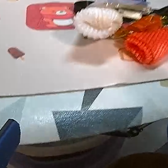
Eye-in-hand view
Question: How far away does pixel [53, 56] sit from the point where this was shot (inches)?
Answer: The depth is 12.1 inches.

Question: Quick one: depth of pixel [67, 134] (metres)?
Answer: Roughly 0.216 metres from the viewpoint.

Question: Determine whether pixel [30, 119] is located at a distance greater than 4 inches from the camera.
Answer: yes

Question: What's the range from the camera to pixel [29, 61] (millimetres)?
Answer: 290 millimetres.

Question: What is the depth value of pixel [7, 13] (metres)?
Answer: 0.419 metres.

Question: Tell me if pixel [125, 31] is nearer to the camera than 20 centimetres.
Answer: no

